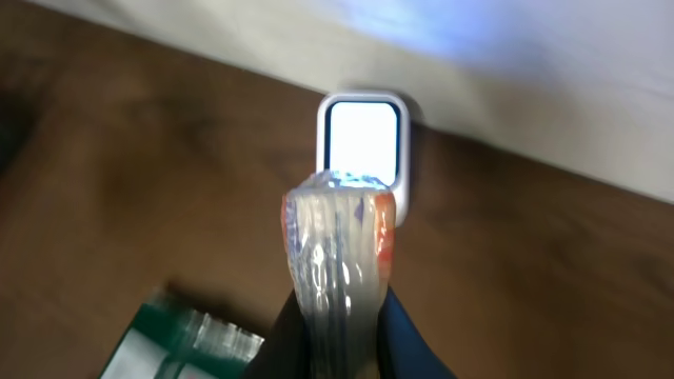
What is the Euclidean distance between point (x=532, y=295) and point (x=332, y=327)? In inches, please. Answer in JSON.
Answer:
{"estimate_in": 14.1}
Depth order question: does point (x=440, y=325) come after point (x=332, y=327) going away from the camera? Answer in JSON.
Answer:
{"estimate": true}
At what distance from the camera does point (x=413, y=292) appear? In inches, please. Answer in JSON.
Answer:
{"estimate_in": 14.0}
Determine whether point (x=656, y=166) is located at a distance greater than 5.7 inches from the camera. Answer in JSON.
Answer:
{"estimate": true}
